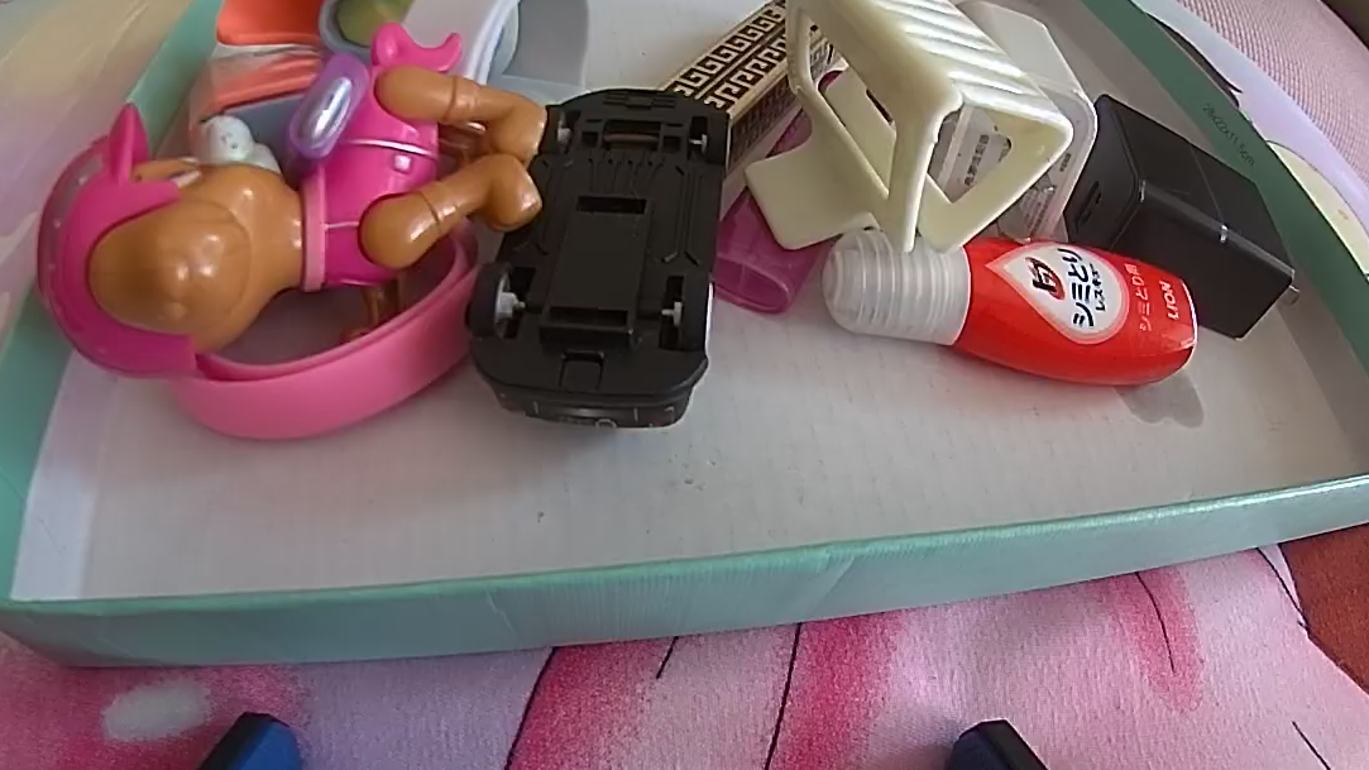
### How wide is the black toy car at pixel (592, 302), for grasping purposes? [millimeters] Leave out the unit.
32

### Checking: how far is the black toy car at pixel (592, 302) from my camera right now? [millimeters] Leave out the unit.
106

